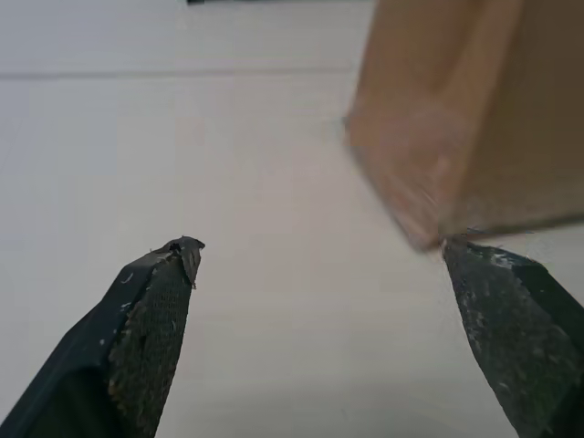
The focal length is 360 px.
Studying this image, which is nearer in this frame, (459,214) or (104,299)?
(104,299)

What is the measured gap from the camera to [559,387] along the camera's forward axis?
61 millimetres

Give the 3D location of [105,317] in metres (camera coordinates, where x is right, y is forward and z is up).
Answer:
(-0.033, 0.063, -0.017)

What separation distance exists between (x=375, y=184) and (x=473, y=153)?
74 millimetres

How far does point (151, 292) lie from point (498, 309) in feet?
0.237

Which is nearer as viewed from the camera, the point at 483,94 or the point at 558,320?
the point at 558,320

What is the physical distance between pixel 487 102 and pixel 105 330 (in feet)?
0.457

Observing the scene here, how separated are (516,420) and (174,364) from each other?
73 millimetres

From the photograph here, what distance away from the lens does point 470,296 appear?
0.087m

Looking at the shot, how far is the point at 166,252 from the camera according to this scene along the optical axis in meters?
0.087

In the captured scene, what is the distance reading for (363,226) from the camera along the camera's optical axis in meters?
0.188

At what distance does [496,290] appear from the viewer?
0.251 feet

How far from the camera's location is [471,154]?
14.5cm

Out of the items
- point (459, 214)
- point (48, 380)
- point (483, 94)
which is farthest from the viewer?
point (459, 214)

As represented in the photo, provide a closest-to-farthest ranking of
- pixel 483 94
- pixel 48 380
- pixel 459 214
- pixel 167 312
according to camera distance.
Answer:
pixel 48 380, pixel 167 312, pixel 483 94, pixel 459 214

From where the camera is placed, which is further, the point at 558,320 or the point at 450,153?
the point at 450,153

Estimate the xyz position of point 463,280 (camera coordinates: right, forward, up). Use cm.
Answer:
(4.3, 9.1, -1.5)

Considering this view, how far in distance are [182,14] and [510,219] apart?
411 millimetres

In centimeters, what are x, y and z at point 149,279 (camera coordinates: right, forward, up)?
(-2.9, 7.2, -1.2)

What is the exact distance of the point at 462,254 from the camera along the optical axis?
0.092 metres

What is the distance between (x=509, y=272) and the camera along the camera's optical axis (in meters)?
0.073

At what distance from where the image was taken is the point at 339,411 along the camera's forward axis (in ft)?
0.284

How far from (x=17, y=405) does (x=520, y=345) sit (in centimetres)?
8.7
